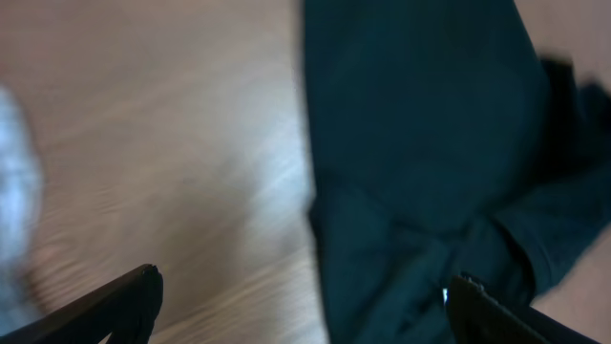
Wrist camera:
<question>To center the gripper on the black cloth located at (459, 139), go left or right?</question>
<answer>right</answer>
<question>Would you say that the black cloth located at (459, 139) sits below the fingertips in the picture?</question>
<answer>no</answer>
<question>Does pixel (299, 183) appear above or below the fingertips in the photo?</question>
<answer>above</answer>
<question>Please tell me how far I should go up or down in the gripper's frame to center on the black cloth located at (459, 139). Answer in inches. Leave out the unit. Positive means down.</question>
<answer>2.2</answer>
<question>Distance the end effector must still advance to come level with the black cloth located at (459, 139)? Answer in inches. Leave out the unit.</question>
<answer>11.1</answer>
